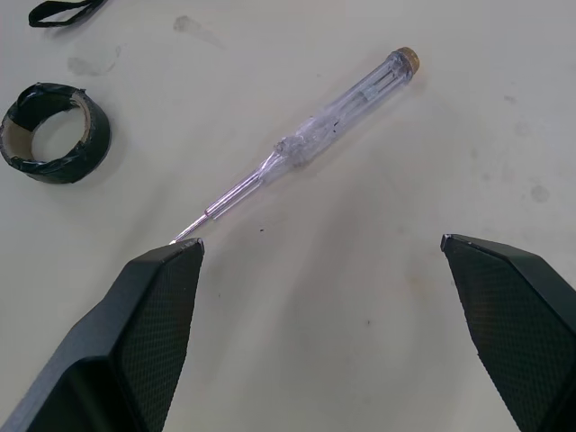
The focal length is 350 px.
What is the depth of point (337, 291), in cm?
13.1
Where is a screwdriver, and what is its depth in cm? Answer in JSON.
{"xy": [294, 152], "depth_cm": 14.0}
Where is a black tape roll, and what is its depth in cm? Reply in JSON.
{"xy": [45, 99], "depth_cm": 14.9}
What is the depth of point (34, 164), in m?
0.138
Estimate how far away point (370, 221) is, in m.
0.139
